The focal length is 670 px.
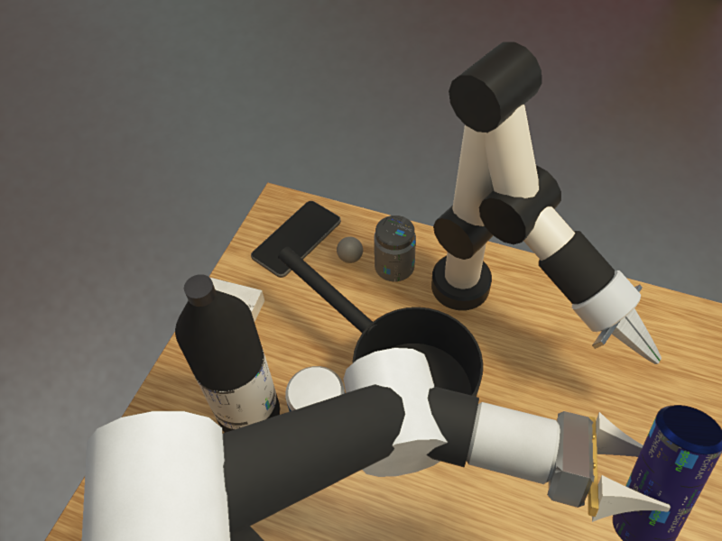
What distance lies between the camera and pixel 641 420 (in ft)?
3.014

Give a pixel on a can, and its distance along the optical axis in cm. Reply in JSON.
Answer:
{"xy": [671, 472], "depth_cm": 53.2}

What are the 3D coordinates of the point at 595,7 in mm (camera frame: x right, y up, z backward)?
(923, 1036, -2647)

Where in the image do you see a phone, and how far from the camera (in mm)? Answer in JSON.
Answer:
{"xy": [296, 236], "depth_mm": 1118}

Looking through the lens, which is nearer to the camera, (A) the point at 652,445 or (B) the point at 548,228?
(A) the point at 652,445

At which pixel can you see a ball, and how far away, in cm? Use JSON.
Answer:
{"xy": [349, 250], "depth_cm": 106.0}

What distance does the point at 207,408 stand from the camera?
3.117 ft

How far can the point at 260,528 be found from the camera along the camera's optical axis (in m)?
0.851

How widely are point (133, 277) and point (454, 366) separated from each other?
126.4cm

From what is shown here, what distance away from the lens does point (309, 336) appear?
1.014m

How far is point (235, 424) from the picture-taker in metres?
0.872

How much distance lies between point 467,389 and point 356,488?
208 mm

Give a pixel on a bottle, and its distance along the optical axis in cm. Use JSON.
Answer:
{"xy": [226, 355], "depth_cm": 73.3}

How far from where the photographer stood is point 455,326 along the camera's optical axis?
921 mm

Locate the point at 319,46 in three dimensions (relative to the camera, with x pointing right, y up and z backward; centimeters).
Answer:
(-15.6, 85.4, -255.9)

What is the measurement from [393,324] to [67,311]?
128.1 centimetres

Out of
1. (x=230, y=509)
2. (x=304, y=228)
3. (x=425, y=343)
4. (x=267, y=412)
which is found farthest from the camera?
(x=304, y=228)

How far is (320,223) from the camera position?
1.133m

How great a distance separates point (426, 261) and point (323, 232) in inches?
7.02

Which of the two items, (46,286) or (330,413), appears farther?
(46,286)

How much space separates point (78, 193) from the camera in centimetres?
215.0
